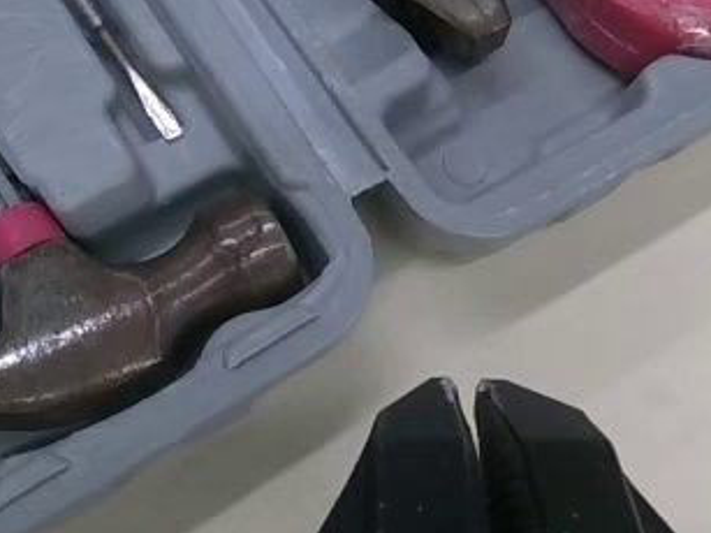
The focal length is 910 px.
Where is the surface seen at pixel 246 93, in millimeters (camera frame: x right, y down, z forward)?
(-18, -28, 153)

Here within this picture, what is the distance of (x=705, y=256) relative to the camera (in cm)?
16.4

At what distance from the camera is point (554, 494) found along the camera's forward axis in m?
0.070

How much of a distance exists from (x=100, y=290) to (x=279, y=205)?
3.1cm

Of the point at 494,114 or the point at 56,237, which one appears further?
the point at 494,114

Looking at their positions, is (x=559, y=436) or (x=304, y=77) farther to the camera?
(x=304, y=77)

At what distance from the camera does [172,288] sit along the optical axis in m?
0.143

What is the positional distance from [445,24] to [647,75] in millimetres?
38

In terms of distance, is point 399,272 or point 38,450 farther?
point 399,272

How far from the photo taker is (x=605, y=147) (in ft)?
0.516

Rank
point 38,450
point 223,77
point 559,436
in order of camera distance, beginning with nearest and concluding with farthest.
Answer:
point 559,436 → point 38,450 → point 223,77

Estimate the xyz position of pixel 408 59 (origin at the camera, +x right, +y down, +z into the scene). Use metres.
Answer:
(0.010, -0.036, 0.162)

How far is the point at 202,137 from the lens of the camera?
0.510 ft

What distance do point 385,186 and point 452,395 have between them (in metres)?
0.070

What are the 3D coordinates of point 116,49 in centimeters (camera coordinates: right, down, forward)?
(-4.0, -3.6, 15.9)

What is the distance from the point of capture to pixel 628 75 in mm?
174

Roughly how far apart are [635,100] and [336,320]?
0.072 meters

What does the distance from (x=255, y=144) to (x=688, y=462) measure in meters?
0.091

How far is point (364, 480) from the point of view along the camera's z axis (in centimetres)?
7.8

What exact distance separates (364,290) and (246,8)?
54 millimetres

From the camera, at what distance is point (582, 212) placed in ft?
0.543

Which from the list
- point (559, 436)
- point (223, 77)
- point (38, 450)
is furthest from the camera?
point (223, 77)

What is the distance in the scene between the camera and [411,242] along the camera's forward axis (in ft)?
0.523
